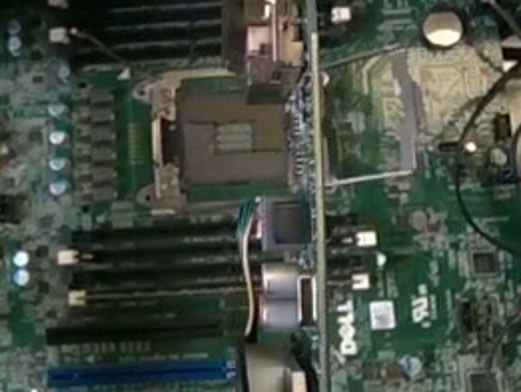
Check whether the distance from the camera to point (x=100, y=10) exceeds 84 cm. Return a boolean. False
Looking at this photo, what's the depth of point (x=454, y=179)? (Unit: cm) 40 cm.
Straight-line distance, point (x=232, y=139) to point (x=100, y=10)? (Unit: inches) 4 in.
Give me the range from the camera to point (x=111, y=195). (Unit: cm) 40 cm.
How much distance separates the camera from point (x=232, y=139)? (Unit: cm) 41 cm.
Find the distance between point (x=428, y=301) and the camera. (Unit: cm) 40 cm.
